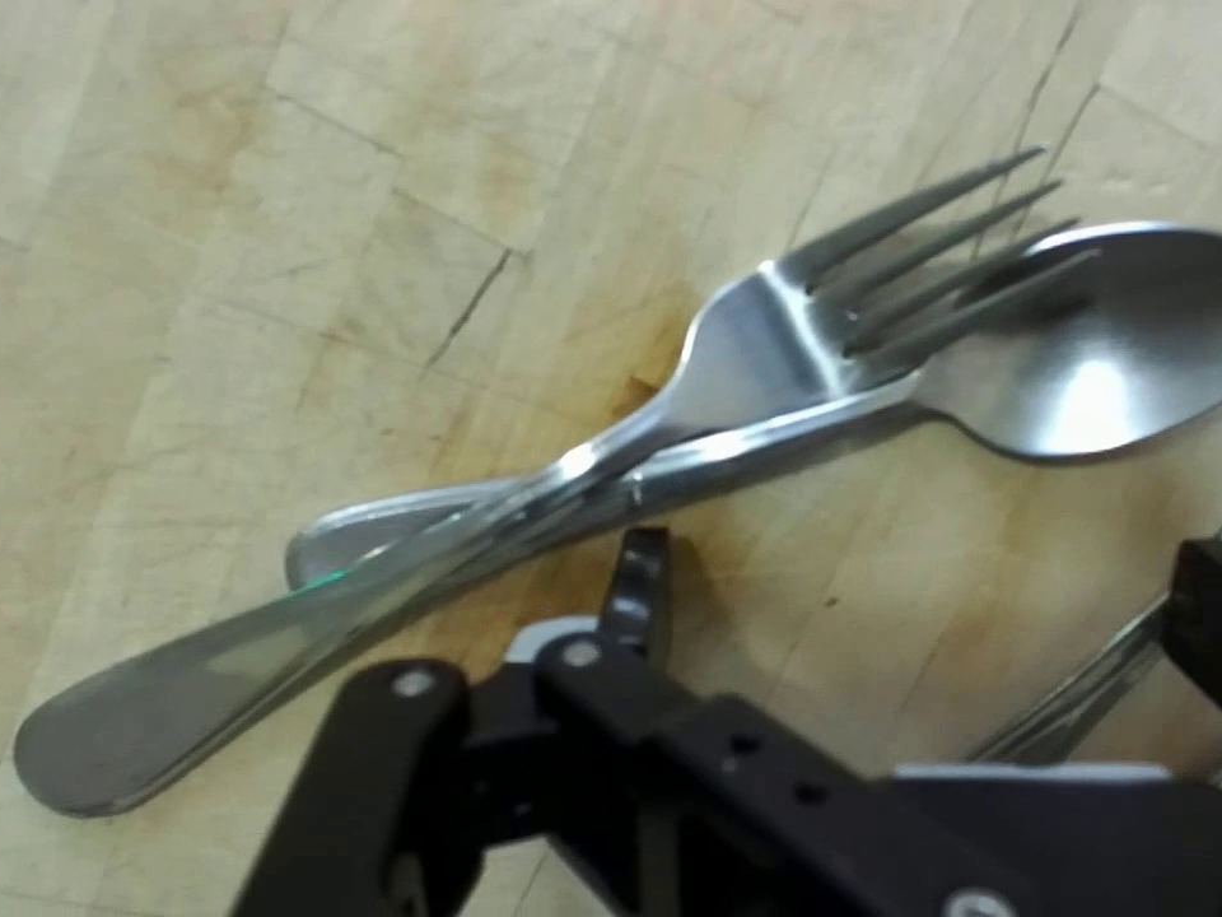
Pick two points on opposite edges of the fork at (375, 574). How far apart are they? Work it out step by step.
Real size ≈ 17.2 cm
Edges: (19, 773), (889, 288)
Apparent size = √((889 - 19)² + (773 - 288)²) = 996 px
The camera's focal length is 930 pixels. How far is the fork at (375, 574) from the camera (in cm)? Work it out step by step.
Depth = focal length · real size / apparent size = 930 · 17.2 / 996 = 16.1 cm
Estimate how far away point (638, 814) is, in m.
0.097
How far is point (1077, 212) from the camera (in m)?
0.155
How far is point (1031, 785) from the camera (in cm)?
9.5
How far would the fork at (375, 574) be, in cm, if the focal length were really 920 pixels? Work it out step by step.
Depth = focal length · real size / apparent size = 920 · 17.2 / 996 = 15.9 cm
